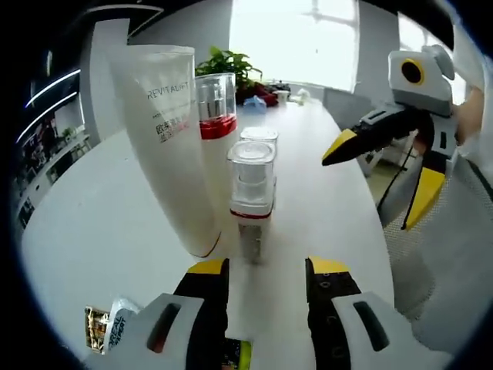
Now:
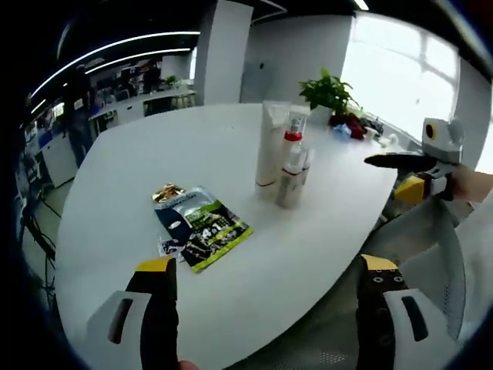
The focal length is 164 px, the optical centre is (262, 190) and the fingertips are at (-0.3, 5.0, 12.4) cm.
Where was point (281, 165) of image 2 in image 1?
[226, 204]
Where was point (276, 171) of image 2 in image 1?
[220, 218]
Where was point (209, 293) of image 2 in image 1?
out of view
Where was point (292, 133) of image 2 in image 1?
[214, 121]
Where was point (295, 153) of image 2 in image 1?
[248, 162]
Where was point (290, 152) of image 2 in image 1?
[233, 164]
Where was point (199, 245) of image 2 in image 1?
out of view
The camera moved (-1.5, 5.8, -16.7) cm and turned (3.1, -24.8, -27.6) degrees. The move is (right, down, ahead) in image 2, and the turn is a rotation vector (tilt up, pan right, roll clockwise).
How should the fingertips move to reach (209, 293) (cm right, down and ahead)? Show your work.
Match in image 1: out of view, so can't triangulate
Depth ~ 17.4 cm
Right of the camera ~ -7.0 cm
Down from the camera ~ 13.5 cm
From the fingertips = (right, down, depth) - fingertips = (-7.0, 13.5, 17.4) - (-0.3, 5.0, 12.4) = (-6.7, 8.5, 5.0) cm
Between the fingers? no
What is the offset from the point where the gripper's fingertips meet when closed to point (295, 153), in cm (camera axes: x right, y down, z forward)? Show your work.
Match in image 1: (248, 162)
Lens distortion: small
With the camera's turn undone = (248, 162) rotated by (-3.1, 24.8, 27.6) degrees = (332, 183)
Shift in x = 332 - 295 = 37 px
Pixels from centre = 332 - 262 = 70 px
Depth = (focal length * move right - pixels from centre * move ahead) / shift = (164 * (-1.5) - 70 * (-16.7)) / 37 = (-246 - (-1169)) / 37 = 923 / 37 = 24.9 cm
Right of the camera ~ 5.2 cm
Down from the camera ~ -5.8 cm
From the fingertips = (right, down, depth) - fingertips = (5.2, -5.8, 24.9) - (-0.3, 5.0, 12.4) = (5.5, -10.8, 12.5) cm
Between the fingers? no
